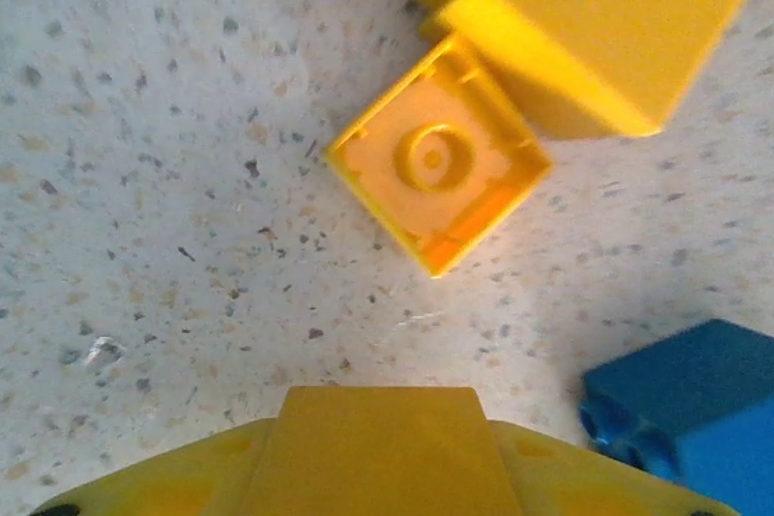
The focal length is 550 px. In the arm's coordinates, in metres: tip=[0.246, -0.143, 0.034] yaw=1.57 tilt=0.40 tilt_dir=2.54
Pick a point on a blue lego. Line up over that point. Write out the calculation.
Blue lego: pixel (711, 409)
Spot straight below the gripper: (355, 395)
Gap right in the image ≈ 0.063 m
Gap up in the image ≈ 0.004 m
Image right, in the arm's axes = (cos(yaw), sin(yaw)) = (cos(1.57), sin(1.57)) = (0.001, 1.000)
Image up, in the arm's axes = (-sin(yaw), cos(yaw)) = (-1.000, 0.001)
Move = gap right × image right + gap up × image up = 0.063 × (0.001, 1.000) + 0.004 × (-1.000, 0.001) = (-0.004, 0.063) m
Goal = tip + move = (0.246, -0.143) + (-0.004, 0.063) = (0.242, -0.080) m
Length of the move = √((-0.004)² + 0.063²) = 0.063 m
Lined up to begin with (within 0.02 m)? 0.063 ≥ 0.02, so no
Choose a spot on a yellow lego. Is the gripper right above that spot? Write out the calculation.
Yellow lego: pixel (440, 160)
Spot straight below the gripper: (355, 395)
Gap right in the image ≈ 0.014 m
Gap up in the image ≈ 0.050 m
Image right, in the arm's axes = (cos(yaw), sin(yaw)) = (cos(1.57), sin(1.57)) = (0.001, 1.000)
Image up, in the arm's axes = (-sin(yaw), cos(yaw)) = (-1.000, 0.001)
Move = gap right × image right + gap up × image up = 0.014 × (0.001, 1.000) + 0.050 × (-1.000, 0.001) = (-0.050, 0.014) m
Goal = tip + move = (0.246, -0.143) + (-0.050, 0.014) = (0.196, -0.129) m
Length of the move = √((-0.050)² + 0.014²) = 0.052 m
Lined up (within 0.02 m)? 0.052 ≥ 0.02, so no
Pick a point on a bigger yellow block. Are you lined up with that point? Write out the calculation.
Bigger yellow block: pixel (600, 14)
Spot straight below the gripper: (355, 395)
Gap right in the image ≈ 0.031 m
Gap up in the image ≈ 0.071 m
Image right, in the arm's axes = (cos(yaw), sin(yaw)) = (cos(1.57), sin(1.57)) = (0.001, 1.000)
Image up, in the arm's axes = (-sin(yaw), cos(yaw)) = (-1.000, 0.001)
Move = gap right × image right + gap up × image up = 0.031 × (0.001, 1.000) + 0.071 × (-1.000, 0.001) = (-0.071, 0.031) m
Goal = tip + move = (0.246, -0.143) + (-0.071, 0.031) = (0.175, -0.112) m
Length of the move = √((-0.071)² + 0.031²) = 0.077 m
Lined up (within 0.02 m)? 0.077 ≥ 0.02, so no
